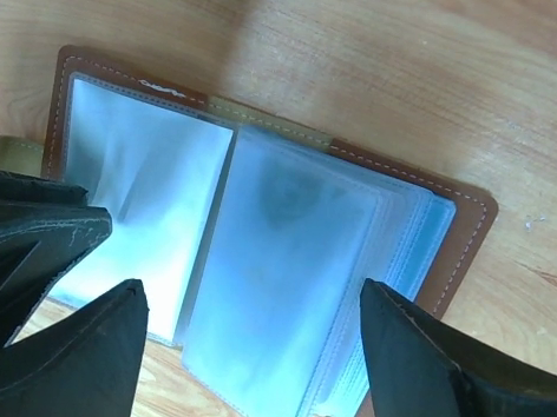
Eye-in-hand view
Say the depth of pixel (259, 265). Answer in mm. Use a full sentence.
The camera sees pixel (259, 265) at a depth of 167 mm.
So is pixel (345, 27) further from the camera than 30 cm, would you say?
no
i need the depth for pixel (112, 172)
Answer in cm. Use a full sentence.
The range from the camera to pixel (112, 172) is 18.2 cm.
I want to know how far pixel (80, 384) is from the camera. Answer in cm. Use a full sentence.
The range from the camera to pixel (80, 384) is 9.1 cm.
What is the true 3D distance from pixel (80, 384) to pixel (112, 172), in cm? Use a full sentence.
The distance from pixel (80, 384) to pixel (112, 172) is 10.5 cm.
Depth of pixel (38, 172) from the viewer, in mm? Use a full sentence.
Pixel (38, 172) sits 196 mm from the camera.
